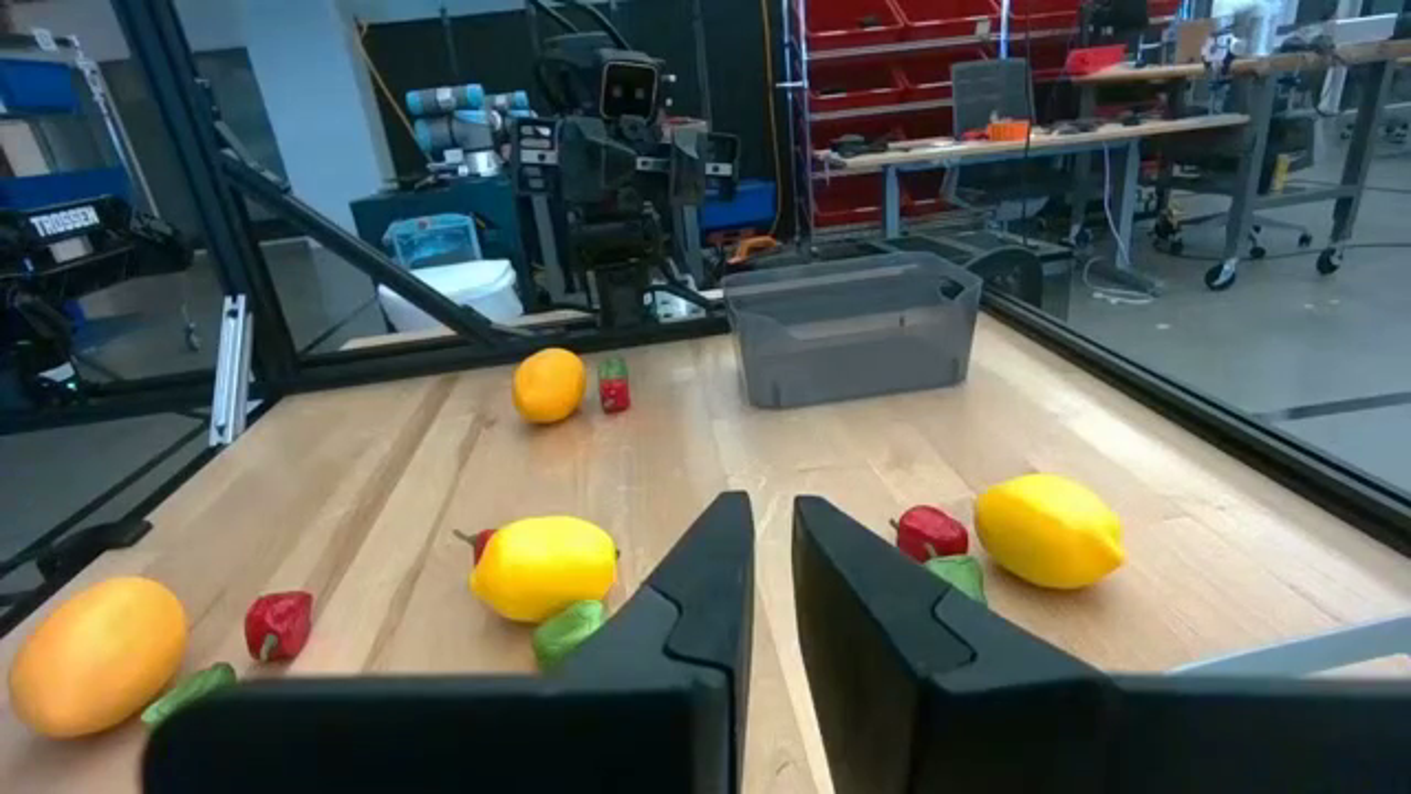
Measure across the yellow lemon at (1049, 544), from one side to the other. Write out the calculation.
Physical span ≈ 5.3 cm
Opposite edges: (1049, 475), (1049, 587)
Span in pixels = 587 − 475 = 112 px
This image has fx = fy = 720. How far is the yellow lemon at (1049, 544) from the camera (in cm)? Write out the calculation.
Distance from the camera = focal length × physical span ÷ span in pixels = 720 × 5.3 ÷ 112 = 34.1 cm
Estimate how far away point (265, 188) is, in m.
0.670
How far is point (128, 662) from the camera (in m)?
0.317
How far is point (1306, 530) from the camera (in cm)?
36.0
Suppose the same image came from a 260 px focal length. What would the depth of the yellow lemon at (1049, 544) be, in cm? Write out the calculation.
Distance from the camera = focal length × physical span ÷ span in pixels = 260 × 5.3 ÷ 112 = 12.3 cm
